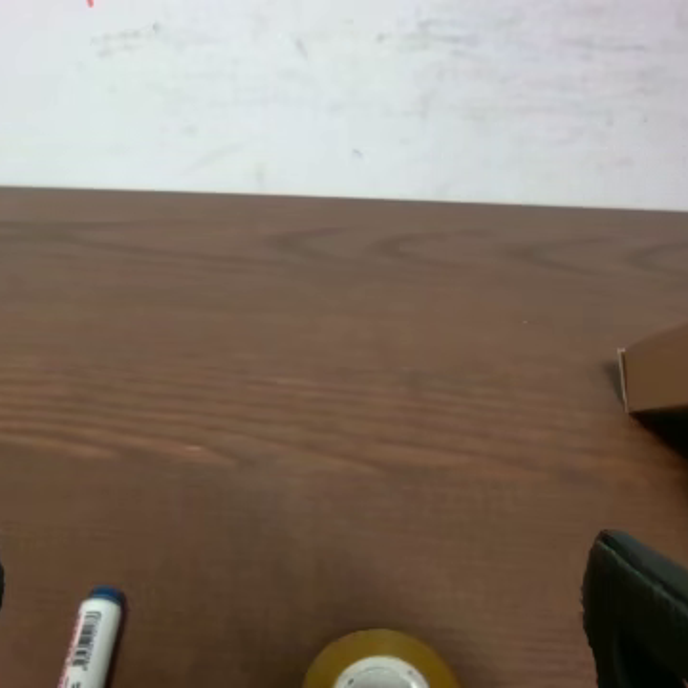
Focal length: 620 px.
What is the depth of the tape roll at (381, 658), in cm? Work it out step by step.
True size ≈ 4.3 cm
Edge pixels: (316, 658), (440, 658)
Apparent size = 440 - 316 = 124 px
Distance from the camera = focal length × true size / apparent size = 620 × 4.3 / 124 = 21.5 cm
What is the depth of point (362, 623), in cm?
24.4
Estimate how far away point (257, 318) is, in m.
0.423
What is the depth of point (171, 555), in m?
0.270
